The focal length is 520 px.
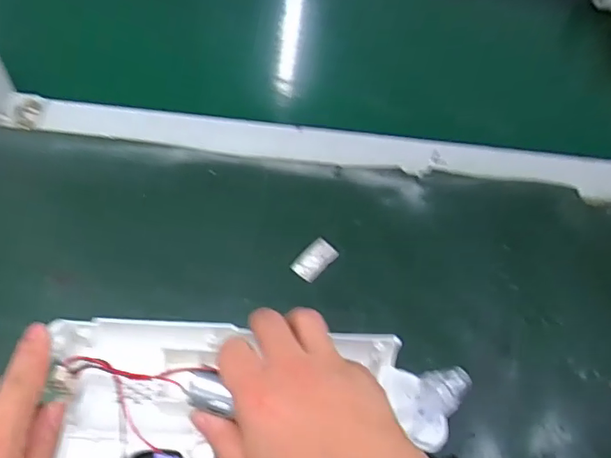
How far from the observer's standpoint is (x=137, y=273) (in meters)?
0.367

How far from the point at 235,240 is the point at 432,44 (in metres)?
0.488

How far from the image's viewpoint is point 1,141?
15.56 inches

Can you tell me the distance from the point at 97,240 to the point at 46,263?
0.126 ft

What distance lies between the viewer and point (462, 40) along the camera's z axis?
71.8 centimetres

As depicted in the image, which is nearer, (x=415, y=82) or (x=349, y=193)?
(x=349, y=193)

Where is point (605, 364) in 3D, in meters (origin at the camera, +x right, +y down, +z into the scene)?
(0.206, 0.096, 0.356)

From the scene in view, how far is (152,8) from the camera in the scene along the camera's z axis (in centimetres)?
83.3

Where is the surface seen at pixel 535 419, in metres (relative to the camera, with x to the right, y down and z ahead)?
(0.150, 0.125, 0.327)

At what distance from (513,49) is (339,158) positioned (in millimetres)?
352

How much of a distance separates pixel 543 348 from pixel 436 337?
73 mm

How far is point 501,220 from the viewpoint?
391mm

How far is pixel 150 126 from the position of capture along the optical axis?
43.1 cm

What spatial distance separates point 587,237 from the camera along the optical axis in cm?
40.5

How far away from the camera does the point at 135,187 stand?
397 millimetres

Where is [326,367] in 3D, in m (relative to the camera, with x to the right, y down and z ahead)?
(0.010, 0.070, 0.251)

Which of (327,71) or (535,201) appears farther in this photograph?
(327,71)

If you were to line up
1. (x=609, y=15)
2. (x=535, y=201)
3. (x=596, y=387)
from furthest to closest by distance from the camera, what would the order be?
1. (x=609, y=15)
2. (x=535, y=201)
3. (x=596, y=387)

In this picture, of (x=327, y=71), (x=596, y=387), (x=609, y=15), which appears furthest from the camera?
(x=327, y=71)

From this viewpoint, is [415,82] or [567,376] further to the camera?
[415,82]

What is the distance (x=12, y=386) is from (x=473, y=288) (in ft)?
0.960

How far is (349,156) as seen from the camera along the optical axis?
433mm

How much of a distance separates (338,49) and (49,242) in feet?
1.899
